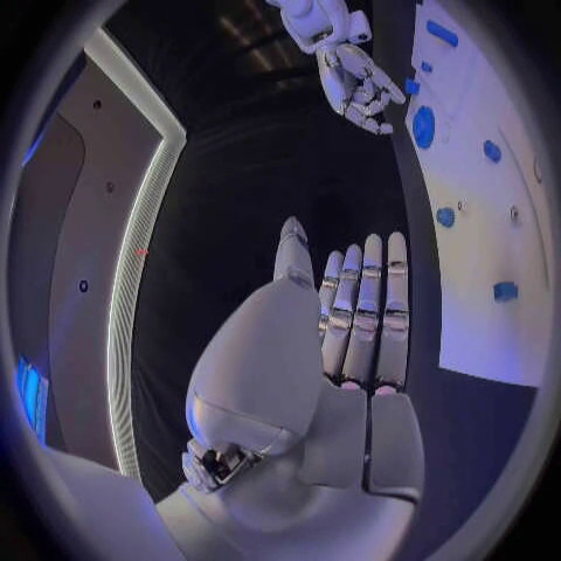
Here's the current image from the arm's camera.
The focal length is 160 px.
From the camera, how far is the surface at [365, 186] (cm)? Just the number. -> 56.3
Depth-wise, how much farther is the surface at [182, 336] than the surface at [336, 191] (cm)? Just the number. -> 9.7
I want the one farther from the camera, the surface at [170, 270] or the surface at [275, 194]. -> surface at [170, 270]
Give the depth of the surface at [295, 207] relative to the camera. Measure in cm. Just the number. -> 65.1
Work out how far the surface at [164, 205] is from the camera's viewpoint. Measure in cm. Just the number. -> 106.1
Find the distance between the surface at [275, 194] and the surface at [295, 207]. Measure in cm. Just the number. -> 12.6
